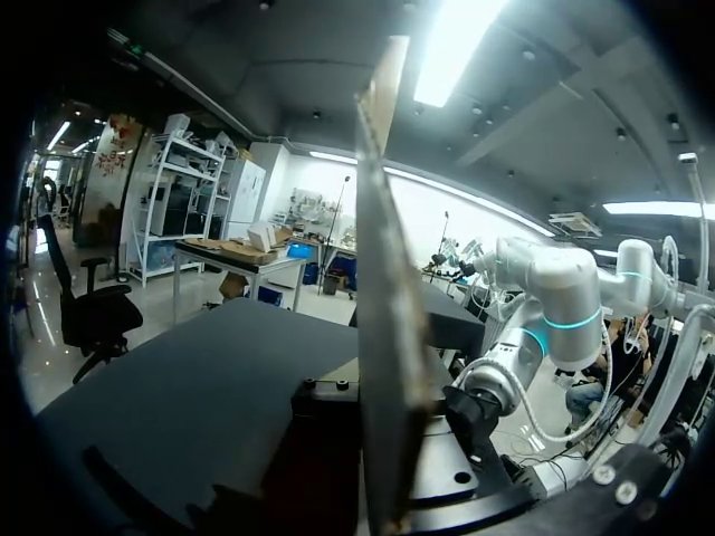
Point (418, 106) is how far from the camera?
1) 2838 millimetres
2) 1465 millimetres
1
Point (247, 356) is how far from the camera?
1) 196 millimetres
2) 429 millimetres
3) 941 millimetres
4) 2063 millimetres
2
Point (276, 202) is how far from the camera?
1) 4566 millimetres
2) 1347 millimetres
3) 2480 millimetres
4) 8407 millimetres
1
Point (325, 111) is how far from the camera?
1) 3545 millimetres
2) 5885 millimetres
1
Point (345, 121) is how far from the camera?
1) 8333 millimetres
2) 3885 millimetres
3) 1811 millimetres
2
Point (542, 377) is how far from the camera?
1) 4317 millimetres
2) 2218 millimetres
2
